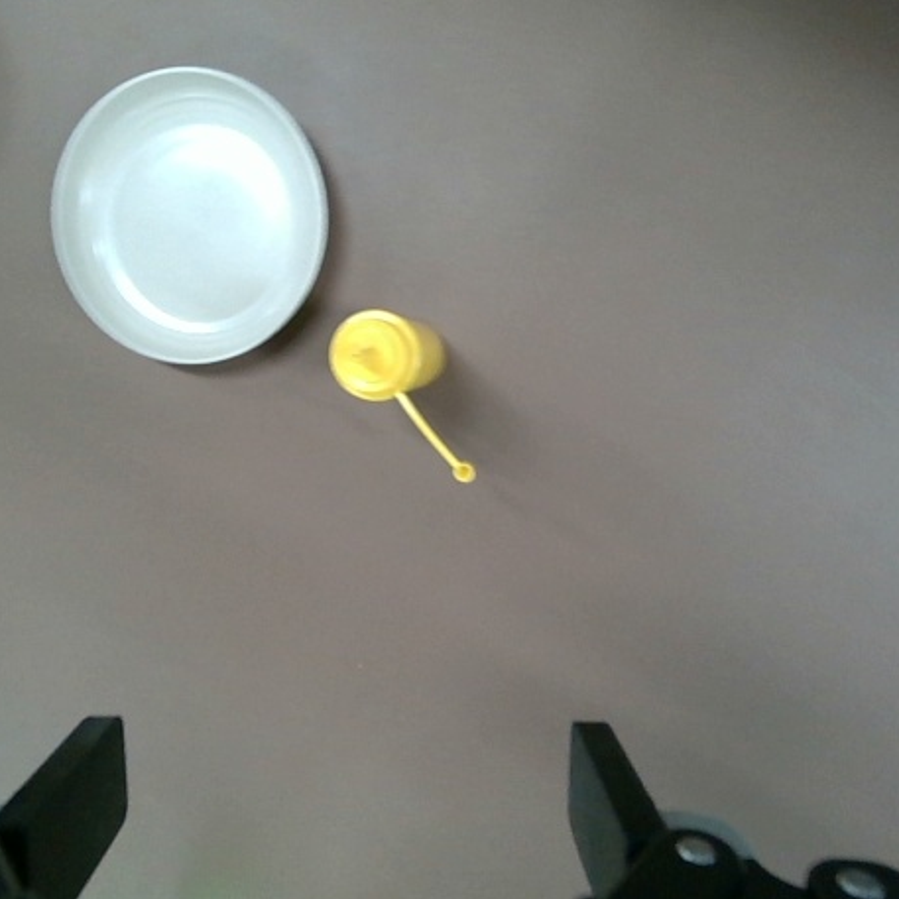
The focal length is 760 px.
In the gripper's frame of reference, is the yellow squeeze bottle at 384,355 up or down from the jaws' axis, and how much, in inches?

up 3 in

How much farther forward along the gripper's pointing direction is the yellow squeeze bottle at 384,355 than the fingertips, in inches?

9 in

